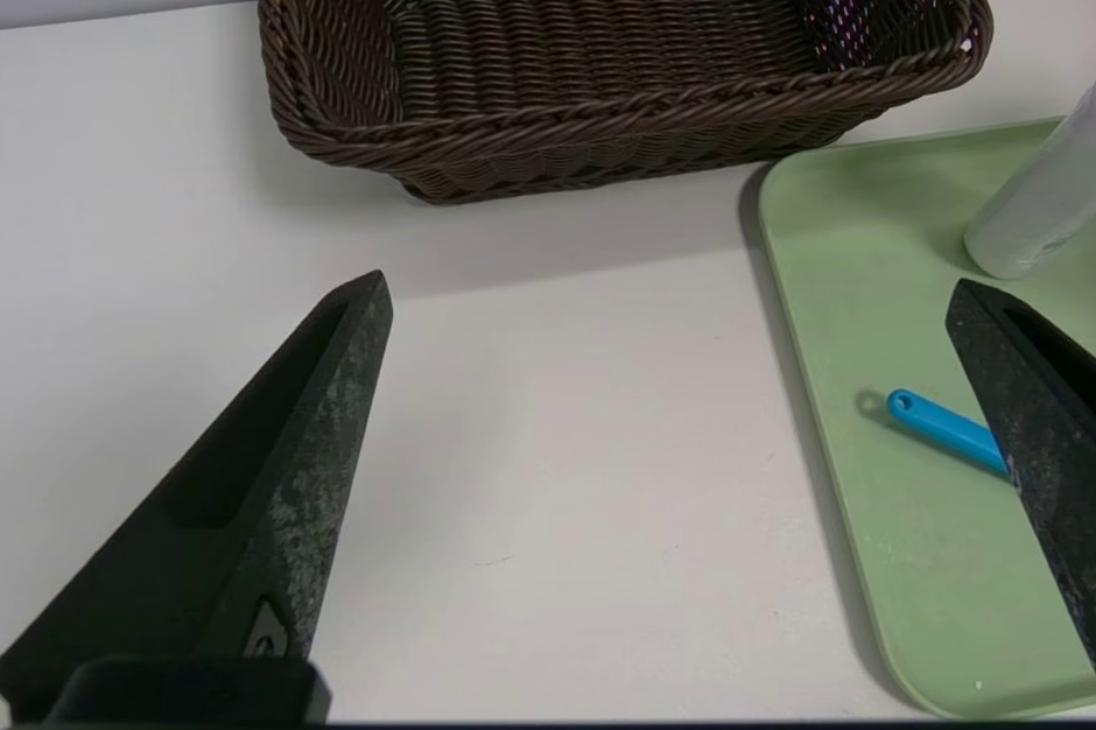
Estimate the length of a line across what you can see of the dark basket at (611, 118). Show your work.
True size ≈ 29.6 cm
Opposite edges: (262, 51), (988, 51)
Size in pixels = 988 − 262 = 726 px
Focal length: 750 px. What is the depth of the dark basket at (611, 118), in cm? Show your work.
Depth = focal length × true size / size in pixels = 750 × 29.6 / 726 = 30.6 cm
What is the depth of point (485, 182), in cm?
36.9
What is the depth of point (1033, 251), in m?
0.346
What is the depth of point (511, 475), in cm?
33.5
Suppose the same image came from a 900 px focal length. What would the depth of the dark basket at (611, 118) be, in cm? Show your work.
Depth = focal length × true size / size in pixels = 900 × 29.6 / 726 = 36.7 cm
